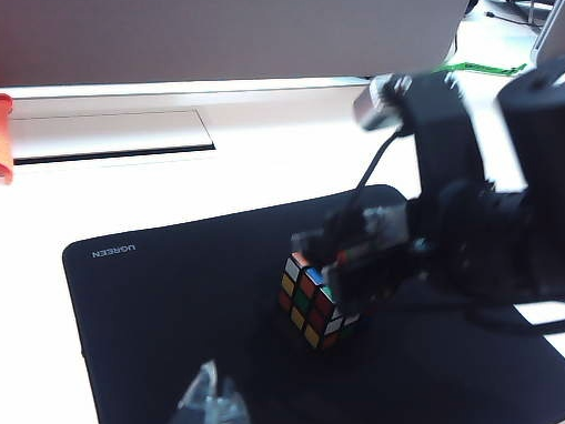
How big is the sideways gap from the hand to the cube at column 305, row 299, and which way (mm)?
40 mm right
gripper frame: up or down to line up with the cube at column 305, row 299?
down
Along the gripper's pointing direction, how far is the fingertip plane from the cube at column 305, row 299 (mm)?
roughly 233 mm
